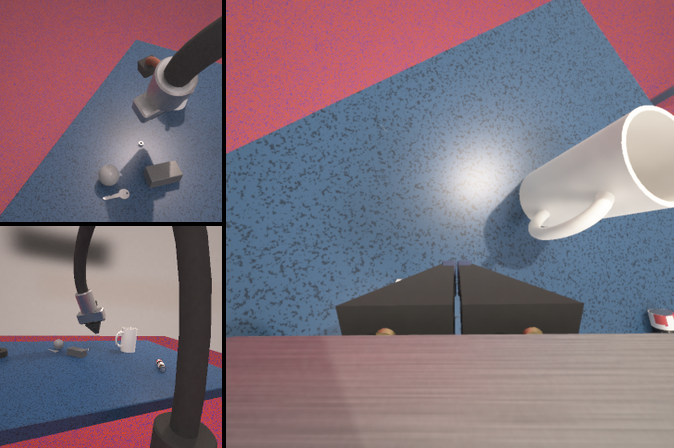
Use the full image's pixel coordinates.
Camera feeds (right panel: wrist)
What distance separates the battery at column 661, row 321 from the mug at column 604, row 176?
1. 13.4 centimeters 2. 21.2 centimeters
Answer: 2
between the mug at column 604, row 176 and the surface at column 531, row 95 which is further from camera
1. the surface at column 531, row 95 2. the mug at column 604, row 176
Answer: 1
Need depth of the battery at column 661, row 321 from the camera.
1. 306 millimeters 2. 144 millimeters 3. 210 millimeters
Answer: 3
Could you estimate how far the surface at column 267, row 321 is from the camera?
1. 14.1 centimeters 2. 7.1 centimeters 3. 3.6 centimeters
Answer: 1
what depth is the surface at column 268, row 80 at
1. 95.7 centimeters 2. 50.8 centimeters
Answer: 1
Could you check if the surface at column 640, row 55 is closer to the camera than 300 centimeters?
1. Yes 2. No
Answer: 1
